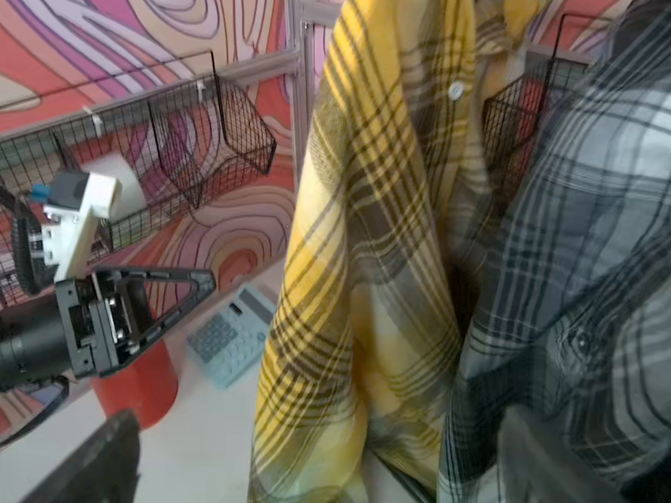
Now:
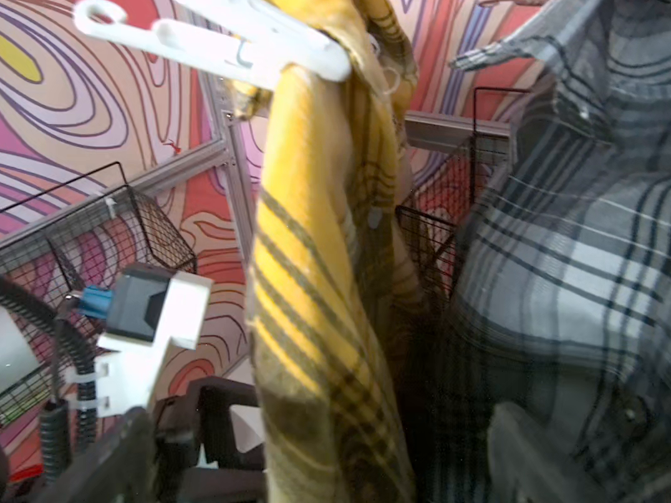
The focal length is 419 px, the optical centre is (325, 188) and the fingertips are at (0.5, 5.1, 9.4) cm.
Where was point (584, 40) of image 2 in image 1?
out of view
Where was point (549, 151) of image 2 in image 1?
[649, 40]
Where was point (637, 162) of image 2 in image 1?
out of view
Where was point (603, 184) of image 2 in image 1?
out of view
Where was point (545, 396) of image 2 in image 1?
[608, 223]
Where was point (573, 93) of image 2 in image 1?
out of view
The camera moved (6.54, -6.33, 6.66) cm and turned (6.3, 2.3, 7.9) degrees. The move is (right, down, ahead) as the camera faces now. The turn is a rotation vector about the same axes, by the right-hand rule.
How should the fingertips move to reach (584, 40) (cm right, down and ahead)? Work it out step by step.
In image 1: out of view, so can't triangulate
Estimated depth ≈ 15.7 cm
Right of the camera ≈ 9.7 cm
Down from the camera ≈ -5.2 cm
From the fingertips = (right, down, depth) - fingertips = (9.7, -5.2, 15.7) - (0.5, 5.1, 9.4) = (9.2, -10.3, 6.3) cm
Between the fingers? no
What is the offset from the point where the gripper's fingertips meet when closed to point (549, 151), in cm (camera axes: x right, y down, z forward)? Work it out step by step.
In image 1: (649, 40)
Lens distortion: small, but non-square pixels can throw off triangulation
Estimated depth ≈ 19.6 cm
Right of the camera = (x - centre x) × depth / focal length = (549 - 325) × 19.6 / 419 = 10.5 cm
Down from the camera = (y - centre y) × depth / focal length = (151 - 188) × 19.6 / 419 = -1.7 cm
From the fingertips = (right, down, depth) - fingertips = (10.5, -1.7, 19.6) - (0.5, 5.1, 9.4) = (10.0, -6.8, 10.2) cm
Between the fingers? no
